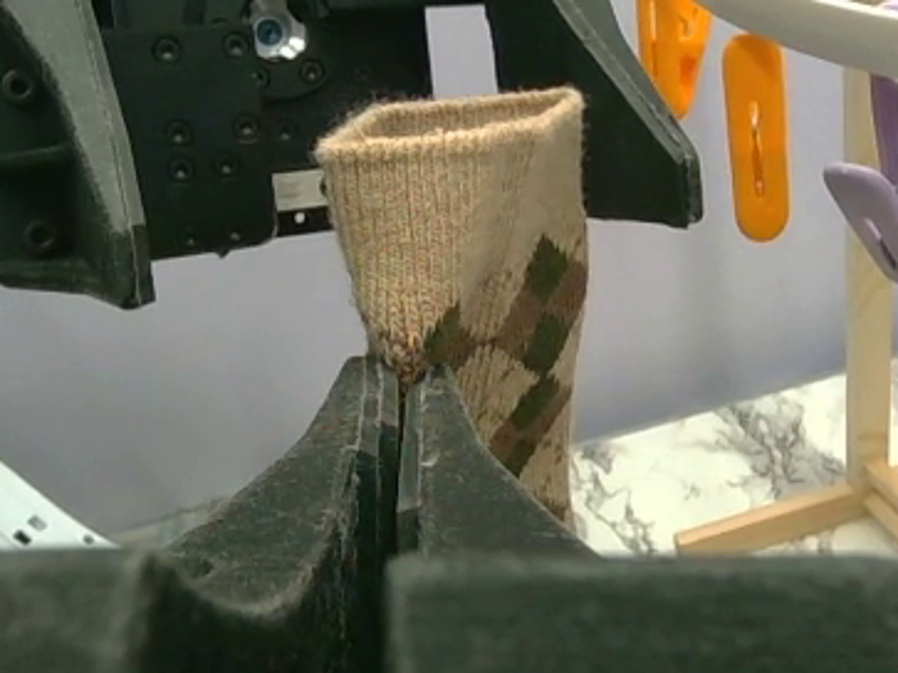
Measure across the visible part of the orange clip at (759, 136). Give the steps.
True span ≈ 1.6 cm
Endpoints: (728, 139), (787, 134)
Apparent span = sqrt((787 - 728)^2 + (139 - 134)^2) = 59 px
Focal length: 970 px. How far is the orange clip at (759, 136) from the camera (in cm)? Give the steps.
Depth = focal length * true span / apparent span = 970 * 1.6 / 59 = 26.3 cm
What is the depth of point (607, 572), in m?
0.032
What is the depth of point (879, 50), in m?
0.219
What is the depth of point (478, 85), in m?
0.697
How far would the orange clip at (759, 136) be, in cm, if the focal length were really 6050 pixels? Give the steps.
Depth = focal length * true span / apparent span = 6050 * 1.6 / 59 = 164.1 cm
